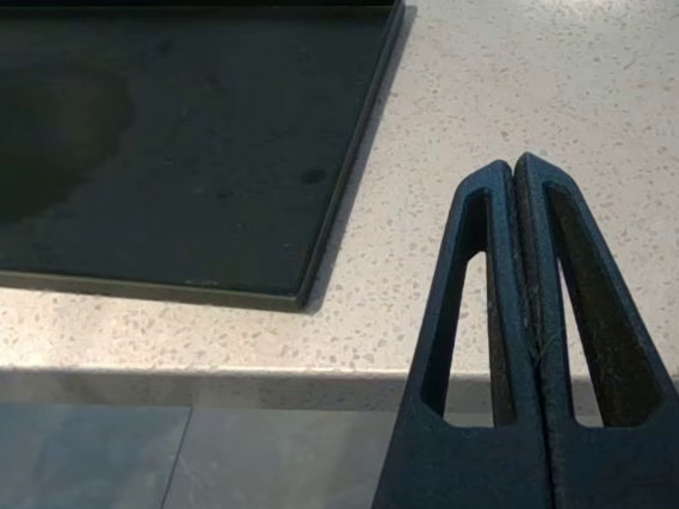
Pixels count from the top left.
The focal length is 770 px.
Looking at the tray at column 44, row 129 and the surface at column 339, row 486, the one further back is the surface at column 339, row 486.
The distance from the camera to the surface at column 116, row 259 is 0.406 metres.
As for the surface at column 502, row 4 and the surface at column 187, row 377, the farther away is the surface at column 502, row 4.
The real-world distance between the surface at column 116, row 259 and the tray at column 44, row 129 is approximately 0.128 metres.
